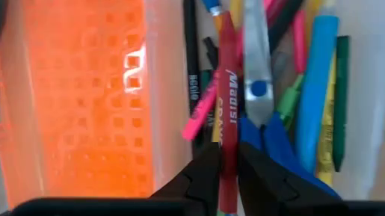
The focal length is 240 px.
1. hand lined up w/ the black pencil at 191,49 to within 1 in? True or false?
false
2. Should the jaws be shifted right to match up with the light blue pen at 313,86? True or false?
true
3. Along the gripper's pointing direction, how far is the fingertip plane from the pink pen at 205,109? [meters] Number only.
0.049
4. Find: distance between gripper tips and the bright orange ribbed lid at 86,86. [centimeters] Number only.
15.7
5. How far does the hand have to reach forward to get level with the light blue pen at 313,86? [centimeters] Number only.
3.6
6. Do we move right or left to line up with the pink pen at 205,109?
left
